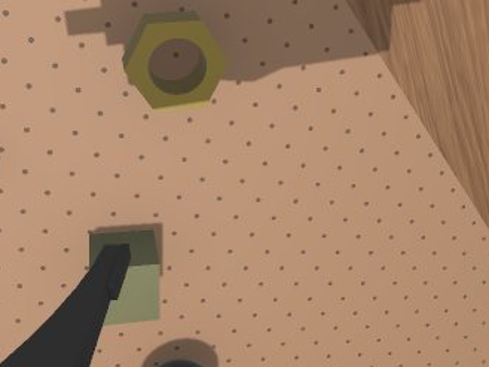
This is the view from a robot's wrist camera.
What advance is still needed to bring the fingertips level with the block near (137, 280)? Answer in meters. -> 0.096 m
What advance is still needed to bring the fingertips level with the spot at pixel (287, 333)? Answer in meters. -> 0.141 m
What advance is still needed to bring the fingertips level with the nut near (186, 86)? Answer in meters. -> 0.131 m
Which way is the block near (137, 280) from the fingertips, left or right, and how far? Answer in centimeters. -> 7.9 cm to the left
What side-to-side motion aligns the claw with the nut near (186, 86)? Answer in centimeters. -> 5.6 cm to the left
